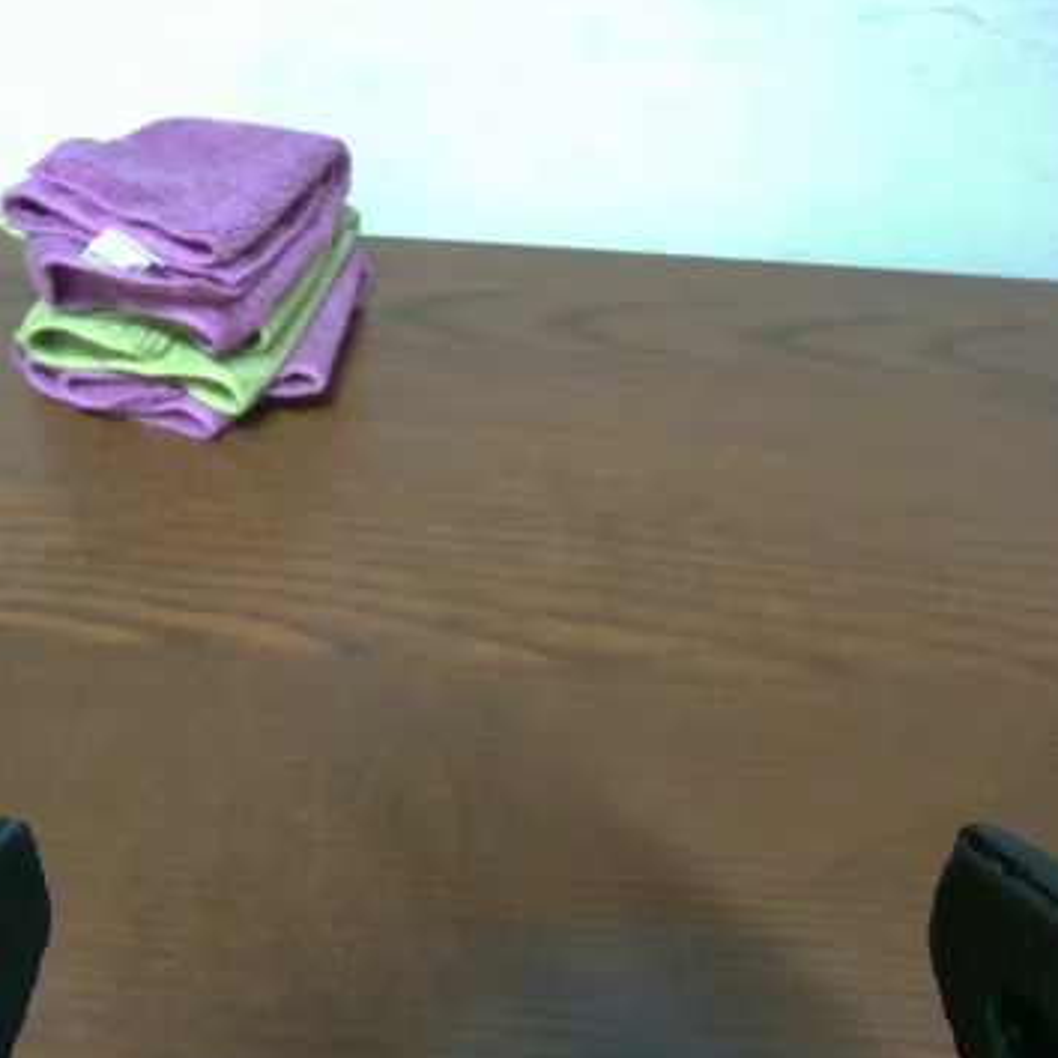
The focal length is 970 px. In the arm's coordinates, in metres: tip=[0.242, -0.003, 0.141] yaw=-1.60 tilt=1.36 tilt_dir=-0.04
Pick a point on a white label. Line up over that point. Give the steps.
White label: at (112, 249)
Where the gripper would land: below the picture
Offset right in the picture ~ -0.134 m
Offset up in the picture ~ 0.290 m
Picture right, in the arm's axes = (cos(yaw), sin(yaw)) = (cos(-1.60), sin(-1.60)) = (-0.029, -1.000)
Picture up, in the arm's axes = (-sin(yaw), cos(yaw)) = (1.000, -0.029)
Move = offset right * picture right + offset up * picture up = -0.134 * (-0.029, -1.000) + 0.290 * (1.000, -0.029) = (0.294, 0.126) m
Target = tip + move = (0.242, -0.003) + (0.294, 0.126) = (0.536, 0.123) m
Distance to move = sqrt(0.294**2 + 0.126**2) = 0.320 m
Lined up before moving (within 0.02 m)? 0.320 >= 0.02, so no
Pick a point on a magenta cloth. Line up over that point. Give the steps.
Magenta cloth: at (219, 189)
Where the gripper would land: below the picture
Offset right in the picture ~ -0.105 m
Offset up in the picture ~ 0.344 m
Picture right, in the arm's axes = (cos(yaw), sin(yaw)) = (cos(-1.60), sin(-1.60)) = (-0.029, -1.000)
Picture up, in the arm's axes = (-sin(yaw), cos(yaw)) = (1.000, -0.029)
Move = offset right * picture right + offset up * picture up = -0.105 * (-0.029, -1.000) + 0.344 * (1.000, -0.029) = (0.347, 0.095) m
Target = tip + move = (0.242, -0.003) + (0.347, 0.095) = (0.589, 0.092) m
Distance to move = sqrt(0.347**2 + 0.095**2) = 0.360 m
Lined up before moving (within 0.02 m)? 0.360 >= 0.02, so no
